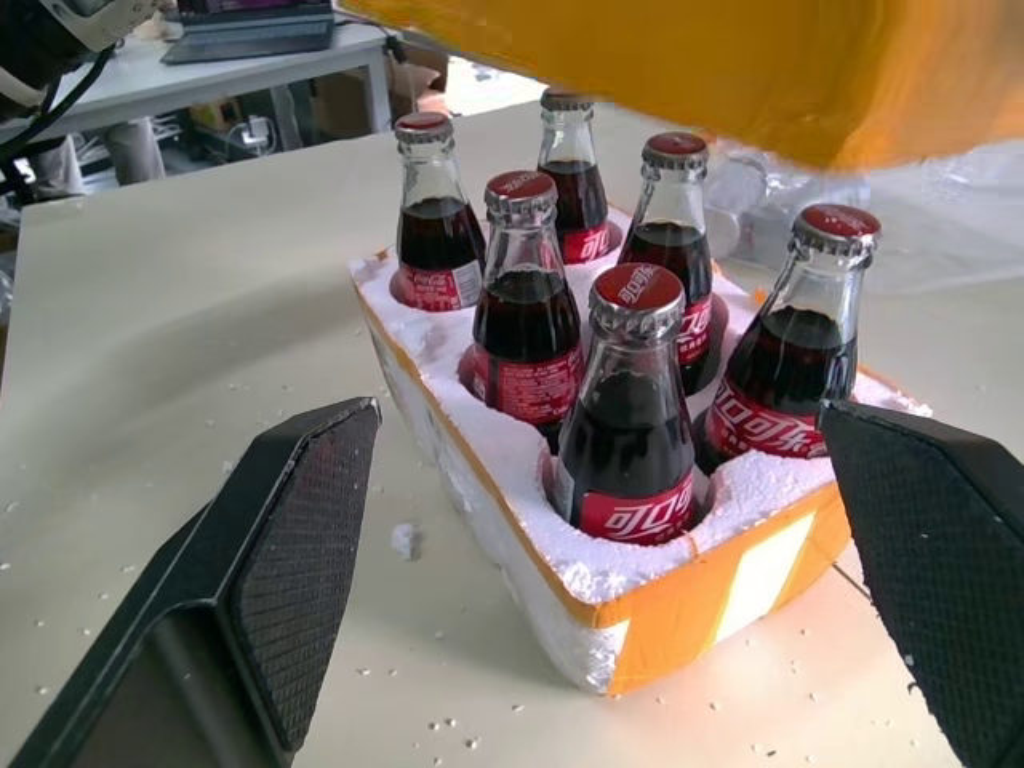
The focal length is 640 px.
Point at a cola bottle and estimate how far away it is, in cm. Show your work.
Location: (528, 356)
Edges: (478, 308), (578, 312)
Span in the image = sqrt((578 - 478)^2 + (312 - 308)^2) = 100 px
Physical span ≈ 4.2 cm
Distance = focal length * physical span / span in the image = 640 * 4.2 / 100 = 26.9 cm
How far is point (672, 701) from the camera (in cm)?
26.2
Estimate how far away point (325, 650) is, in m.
0.077
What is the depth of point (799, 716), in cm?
25.5
